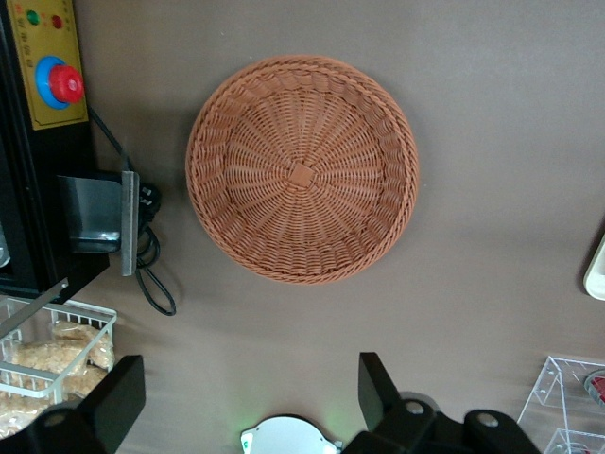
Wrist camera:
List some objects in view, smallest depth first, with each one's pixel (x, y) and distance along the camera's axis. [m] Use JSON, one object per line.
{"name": "black machine", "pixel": [45, 135], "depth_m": 0.428}
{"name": "round wicker basket", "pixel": [302, 169], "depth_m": 0.488}
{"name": "white plastic basket", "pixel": [22, 381], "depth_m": 0.551}
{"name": "clear plastic bag", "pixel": [52, 356], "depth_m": 0.589}
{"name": "clear plastic bag", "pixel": [102, 355], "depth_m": 0.620}
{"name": "clear plastic bag", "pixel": [80, 386], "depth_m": 0.642}

